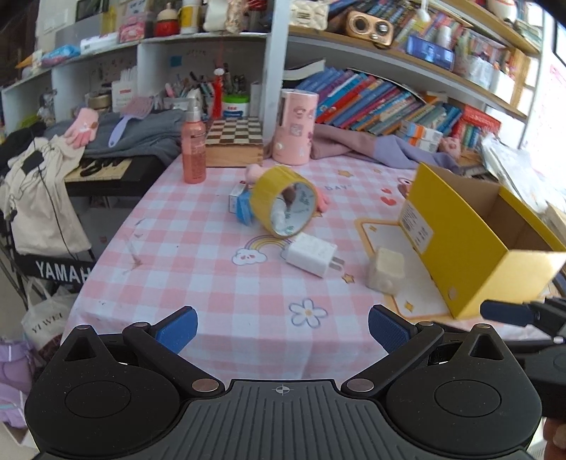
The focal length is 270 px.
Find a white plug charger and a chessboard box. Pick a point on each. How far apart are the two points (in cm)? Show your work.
White plug charger: pixel (311, 254), depth ≈ 30.4 cm
Chessboard box: pixel (233, 141), depth ≈ 51.4 cm
Offset in the image plane ≈ 26.3 cm
Depth offset = 51.4 - 30.4 = 21.0 cm
Total distance = √(offset in the image plane² + depth offset²) = √(26.3² + 21.0²) = 33.7 cm
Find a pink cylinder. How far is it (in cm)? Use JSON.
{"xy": [295, 127], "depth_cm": 50.8}
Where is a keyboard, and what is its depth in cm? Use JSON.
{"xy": [102, 169], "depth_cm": 45.2}
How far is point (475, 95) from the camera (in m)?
0.626
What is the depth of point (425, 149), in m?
0.727
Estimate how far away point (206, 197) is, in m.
0.420
